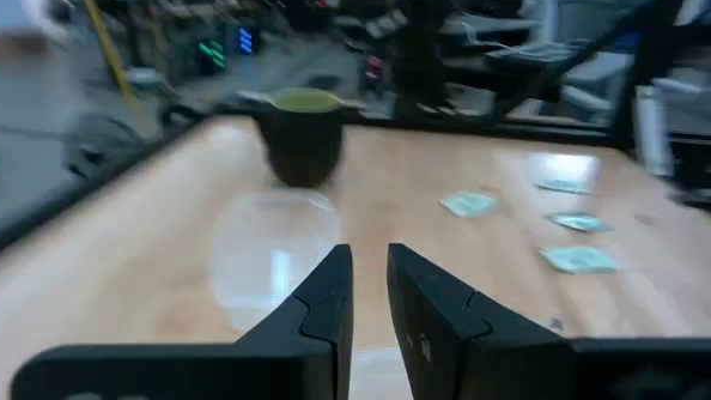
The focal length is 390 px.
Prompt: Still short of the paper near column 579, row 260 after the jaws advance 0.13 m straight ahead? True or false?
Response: true

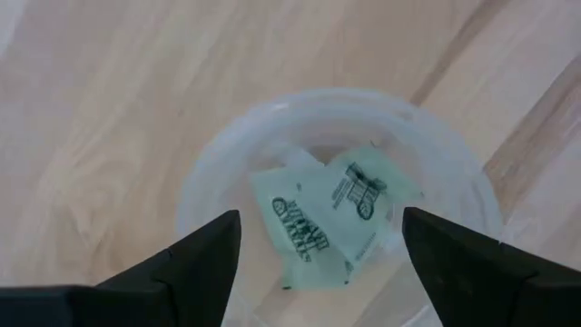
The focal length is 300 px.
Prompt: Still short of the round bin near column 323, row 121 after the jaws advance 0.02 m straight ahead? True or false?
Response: true

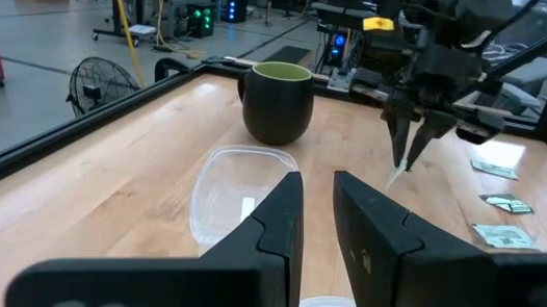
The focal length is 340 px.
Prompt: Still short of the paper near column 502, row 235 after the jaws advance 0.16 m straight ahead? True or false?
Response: true

